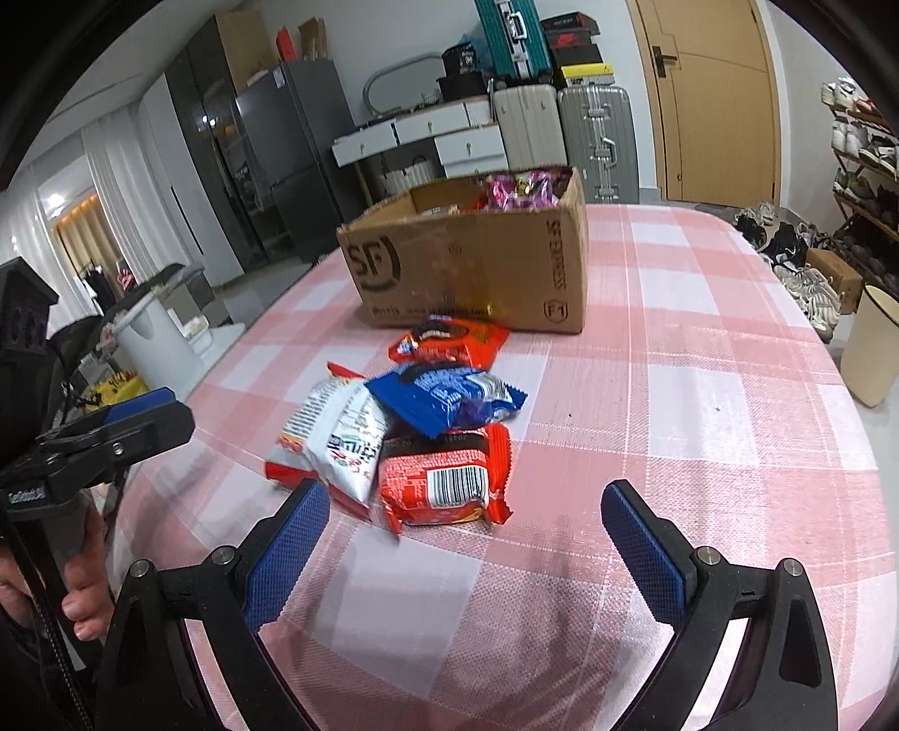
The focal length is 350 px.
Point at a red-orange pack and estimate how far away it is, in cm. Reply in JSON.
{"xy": [450, 341], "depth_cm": 27.3}
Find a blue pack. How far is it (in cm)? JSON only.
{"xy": [450, 397], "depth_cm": 20.6}
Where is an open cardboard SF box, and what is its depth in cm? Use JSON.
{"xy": [467, 265], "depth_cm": 26.7}
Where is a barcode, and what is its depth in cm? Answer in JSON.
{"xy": [444, 478], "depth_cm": 18.3}
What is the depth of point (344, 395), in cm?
21.9
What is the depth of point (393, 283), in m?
0.310
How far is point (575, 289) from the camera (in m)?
0.254
